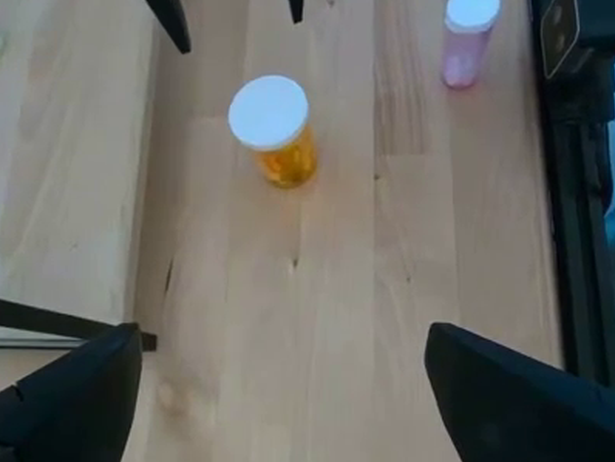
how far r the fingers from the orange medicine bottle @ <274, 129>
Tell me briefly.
I'd put it at 7.7 inches.
